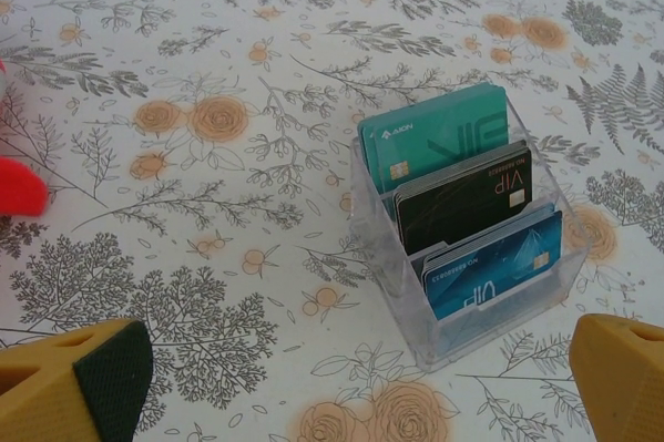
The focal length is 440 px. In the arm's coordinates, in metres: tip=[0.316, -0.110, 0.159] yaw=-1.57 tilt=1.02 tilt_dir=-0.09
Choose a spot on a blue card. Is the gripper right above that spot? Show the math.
Blue card: pixel (499, 261)
Going straight down, the gripper lands at: (318, 404)
Error right in the picture ≈ 0.091 m
Error up in the picture ≈ 0.064 m
Picture right, in the arm's axes = (cos(yaw), sin(yaw)) = (cos(-1.57), sin(-1.57)) = (0.001, -1.000)
Picture up, in the arm's axes = (-sin(yaw), cos(yaw)) = (1.000, 0.001)
Move = error right × picture right + error up × picture up = 0.091 × (0.001, -1.000) + 0.064 × (1.000, 0.001) = (0.064, -0.091) m
New position = tip + move = (0.316, -0.110) + (0.064, -0.091) = (0.380, -0.201) m
Distance to move = √(0.064² + (-0.091)²) = 0.111 m
Lined up (within 0.02 m)? 0.111 ≥ 0.02, so no
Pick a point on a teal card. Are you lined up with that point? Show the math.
Teal card: pixel (410, 142)
Going straight down, the gripper lands at: (318, 404)
Error right in the picture ≈ 0.042 m
Error up in the picture ≈ 0.120 m
Picture right, in the arm's axes = (cos(yaw), sin(yaw)) = (cos(-1.57), sin(-1.57)) = (0.001, -1.000)
Picture up, in the arm's axes = (-sin(yaw), cos(yaw)) = (1.000, 0.001)
Move = error right × picture right + error up × picture up = 0.042 × (0.001, -1.000) + 0.120 × (1.000, 0.001) = (0.120, -0.042) m
New position = tip + move = (0.316, -0.110) + (0.120, -0.042) = (0.436, -0.152) m
Distance to move = √(0.120² + (-0.042)²) = 0.127 m
Lined up (within 0.02 m)? 0.127 ≥ 0.02, so no
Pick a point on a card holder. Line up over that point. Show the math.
Card holder: pixel (439, 342)
Going straight down, the gripper lands at: (318, 404)
Error right in the picture ≈ 0.058 m
Error up in the picture ≈ 0.025 m
Picture right, in the arm's axes = (cos(yaw), sin(yaw)) = (cos(-1.57), sin(-1.57)) = (0.001, -1.000)
Picture up, in the arm's axes = (-sin(yaw), cos(yaw)) = (1.000, 0.001)
Move = error right × picture right + error up × picture up = 0.058 × (0.001, -1.000) + 0.025 × (1.000, 0.001) = (0.025, -0.058) m
New position = tip + move = (0.316, -0.110) + (0.025, -0.058) = (0.341, -0.168) m
Distance to move = √(0.025² + (-0.058)²) = 0.063 m
Lined up to begin with (within 0.02 m)? 0.063 ≥ 0.02, so no
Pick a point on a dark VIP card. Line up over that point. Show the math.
Dark VIP card: pixel (473, 201)
Going straight down, the gripper lands at: (318, 404)
Error right in the picture ≈ 0.078 m
Error up in the picture ≈ 0.094 m
Picture right, in the arm's axes = (cos(yaw), sin(yaw)) = (cos(-1.57), sin(-1.57)) = (0.001, -1.000)
Picture up, in the arm's axes = (-sin(yaw), cos(yaw)) = (1.000, 0.001)
Move = error right × picture right + error up × picture up = 0.078 × (0.001, -1.000) + 0.094 × (1.000, 0.001) = (0.094, -0.078) m
New position = tip + move = (0.316, -0.110) + (0.094, -0.078) = (0.410, -0.188) m
Distance to move = √(0.094² + (-0.078)²) = 0.122 m
Lined up to begin with (within 0.02 m)? 0.122 ≥ 0.02, so no
